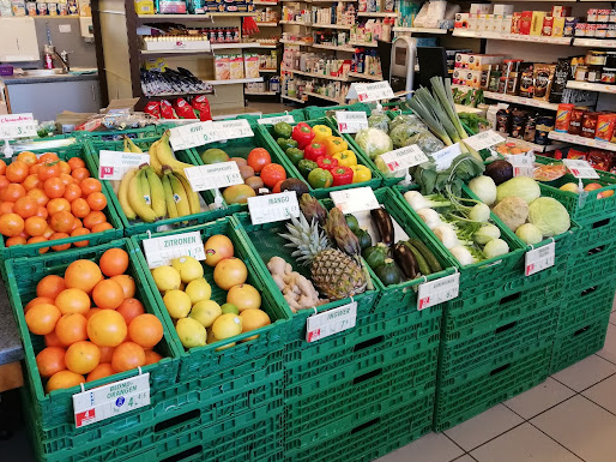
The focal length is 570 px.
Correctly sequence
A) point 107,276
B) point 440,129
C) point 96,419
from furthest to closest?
point 440,129 > point 107,276 > point 96,419

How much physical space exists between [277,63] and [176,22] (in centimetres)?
581

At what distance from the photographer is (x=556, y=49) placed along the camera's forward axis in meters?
5.66

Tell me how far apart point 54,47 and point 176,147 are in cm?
565

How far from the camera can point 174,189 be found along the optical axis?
2.30 meters

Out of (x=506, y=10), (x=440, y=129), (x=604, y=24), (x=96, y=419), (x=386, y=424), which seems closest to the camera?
(x=96, y=419)

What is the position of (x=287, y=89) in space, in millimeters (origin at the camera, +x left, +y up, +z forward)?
(391, 2654, 10643)

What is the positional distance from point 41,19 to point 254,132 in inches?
214

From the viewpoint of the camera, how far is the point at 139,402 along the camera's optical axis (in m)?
1.66

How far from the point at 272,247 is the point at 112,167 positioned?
2.34 feet

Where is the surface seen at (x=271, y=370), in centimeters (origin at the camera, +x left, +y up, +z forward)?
(12, -47, 194)

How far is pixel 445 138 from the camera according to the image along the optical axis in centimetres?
303

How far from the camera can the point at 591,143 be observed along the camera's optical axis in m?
4.84

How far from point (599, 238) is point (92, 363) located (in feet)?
8.26

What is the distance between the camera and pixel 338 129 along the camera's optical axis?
9.65 ft

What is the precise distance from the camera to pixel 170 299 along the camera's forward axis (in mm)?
1876

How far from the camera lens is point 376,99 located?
314 centimetres

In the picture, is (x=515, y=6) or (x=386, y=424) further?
(x=515, y=6)

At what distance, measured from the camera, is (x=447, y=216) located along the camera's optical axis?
2.64 m

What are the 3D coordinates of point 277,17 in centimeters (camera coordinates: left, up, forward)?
(59, 413, 1094)

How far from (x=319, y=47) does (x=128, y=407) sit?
354 inches

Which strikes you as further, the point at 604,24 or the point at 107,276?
the point at 604,24

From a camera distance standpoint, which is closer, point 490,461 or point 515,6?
point 490,461
